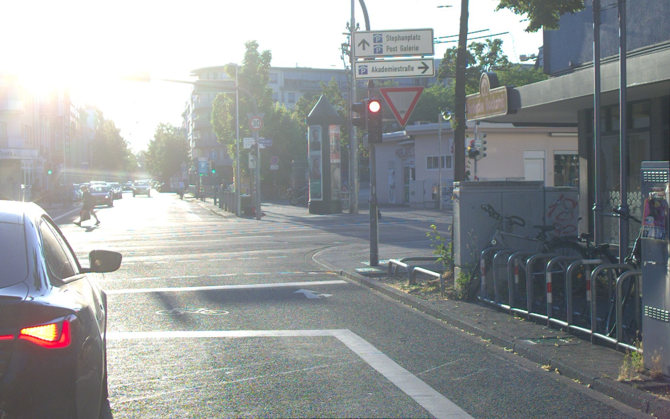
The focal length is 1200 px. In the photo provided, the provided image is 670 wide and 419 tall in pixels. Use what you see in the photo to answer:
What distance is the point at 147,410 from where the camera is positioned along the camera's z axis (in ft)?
27.1

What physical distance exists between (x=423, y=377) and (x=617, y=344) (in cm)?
198

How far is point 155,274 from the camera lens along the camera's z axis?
816 inches

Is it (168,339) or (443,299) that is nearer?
(168,339)

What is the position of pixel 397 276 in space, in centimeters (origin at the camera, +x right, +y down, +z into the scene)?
(108, 119, 2006)

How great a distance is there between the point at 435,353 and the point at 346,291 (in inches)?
261

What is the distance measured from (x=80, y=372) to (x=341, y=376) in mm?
4920

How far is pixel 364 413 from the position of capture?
8.12 m

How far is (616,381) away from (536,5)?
944 centimetres

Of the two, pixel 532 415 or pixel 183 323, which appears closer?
pixel 532 415

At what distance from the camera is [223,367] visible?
10.2 meters

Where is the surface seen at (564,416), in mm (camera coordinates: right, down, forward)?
(1567, 1418, 8105)

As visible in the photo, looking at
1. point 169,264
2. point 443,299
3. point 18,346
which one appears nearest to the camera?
point 18,346

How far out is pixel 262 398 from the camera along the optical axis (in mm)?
8804

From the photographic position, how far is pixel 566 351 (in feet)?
35.1

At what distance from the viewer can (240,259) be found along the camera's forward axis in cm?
2460

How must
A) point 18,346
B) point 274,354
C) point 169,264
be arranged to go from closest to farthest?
1. point 18,346
2. point 274,354
3. point 169,264

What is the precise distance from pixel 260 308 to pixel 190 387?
5.84m

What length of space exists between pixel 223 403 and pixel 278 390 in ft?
2.57

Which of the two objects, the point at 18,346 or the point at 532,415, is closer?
the point at 18,346

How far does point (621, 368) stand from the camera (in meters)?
9.69

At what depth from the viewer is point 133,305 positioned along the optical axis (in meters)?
15.3

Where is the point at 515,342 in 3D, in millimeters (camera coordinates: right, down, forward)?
(1746, 1304, 11447)
